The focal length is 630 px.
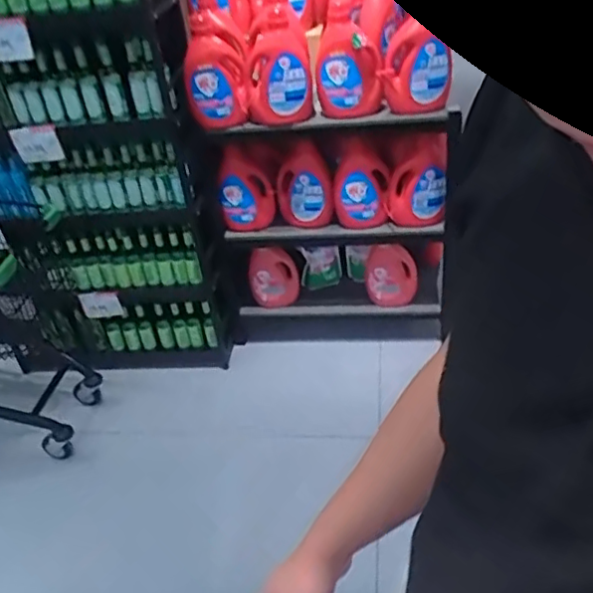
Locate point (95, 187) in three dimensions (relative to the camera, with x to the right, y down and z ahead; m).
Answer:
(-0.663, -0.358, 2.070)

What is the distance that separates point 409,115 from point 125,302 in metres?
1.20

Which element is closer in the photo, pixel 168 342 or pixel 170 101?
pixel 170 101

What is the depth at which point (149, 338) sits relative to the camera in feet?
8.19

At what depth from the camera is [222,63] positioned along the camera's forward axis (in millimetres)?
1849

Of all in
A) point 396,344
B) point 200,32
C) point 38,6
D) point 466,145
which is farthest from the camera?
point 396,344

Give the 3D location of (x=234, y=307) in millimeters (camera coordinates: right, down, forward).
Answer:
(-244, 45, 2472)

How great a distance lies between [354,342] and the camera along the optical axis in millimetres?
2443

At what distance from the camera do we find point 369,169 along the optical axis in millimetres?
2047

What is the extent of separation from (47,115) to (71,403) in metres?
1.04

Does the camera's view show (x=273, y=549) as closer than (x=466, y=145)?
No

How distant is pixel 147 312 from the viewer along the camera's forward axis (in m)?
2.40

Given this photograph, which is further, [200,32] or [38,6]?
[200,32]

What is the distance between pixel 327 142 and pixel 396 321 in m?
0.74

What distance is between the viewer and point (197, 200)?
2.06 meters

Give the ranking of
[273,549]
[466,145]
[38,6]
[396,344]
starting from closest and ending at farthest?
[466,145] < [38,6] < [273,549] < [396,344]

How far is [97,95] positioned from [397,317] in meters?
1.30

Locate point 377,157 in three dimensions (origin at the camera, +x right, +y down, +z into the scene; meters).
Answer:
(0.264, -0.451, 2.046)

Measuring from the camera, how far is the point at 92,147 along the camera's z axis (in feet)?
6.36

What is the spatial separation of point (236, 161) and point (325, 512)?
5.411 ft

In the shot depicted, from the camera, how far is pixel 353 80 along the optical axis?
1825 millimetres

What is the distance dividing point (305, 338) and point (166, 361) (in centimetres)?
55.0

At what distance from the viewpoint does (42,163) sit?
76.33 inches
